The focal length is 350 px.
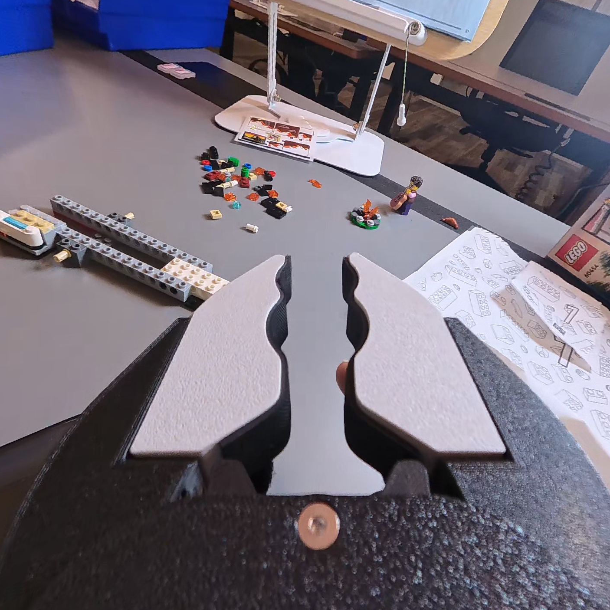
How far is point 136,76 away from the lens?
1.591 feet

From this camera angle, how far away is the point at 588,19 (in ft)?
5.528

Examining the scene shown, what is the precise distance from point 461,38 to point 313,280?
0.295 meters

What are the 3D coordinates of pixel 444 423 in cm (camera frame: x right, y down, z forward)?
(2.7, 2.3, 6.9)

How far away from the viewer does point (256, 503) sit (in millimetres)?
55

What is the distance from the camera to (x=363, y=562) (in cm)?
4.8

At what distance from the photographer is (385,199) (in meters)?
0.403

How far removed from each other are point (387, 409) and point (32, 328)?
21.0 centimetres

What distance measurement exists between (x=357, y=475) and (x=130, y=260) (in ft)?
0.618

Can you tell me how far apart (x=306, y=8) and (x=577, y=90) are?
2.270 metres

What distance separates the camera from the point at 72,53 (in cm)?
49.0

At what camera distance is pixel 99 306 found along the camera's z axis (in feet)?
0.718

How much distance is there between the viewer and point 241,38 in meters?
3.512

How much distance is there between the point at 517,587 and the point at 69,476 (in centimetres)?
6.9

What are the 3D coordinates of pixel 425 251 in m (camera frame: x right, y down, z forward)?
(0.123, -0.056, 0.345)

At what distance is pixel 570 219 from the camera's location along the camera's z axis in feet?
6.189

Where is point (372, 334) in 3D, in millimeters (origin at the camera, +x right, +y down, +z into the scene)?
(18, 7, 90)

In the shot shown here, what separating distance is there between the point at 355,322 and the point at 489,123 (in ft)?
6.705
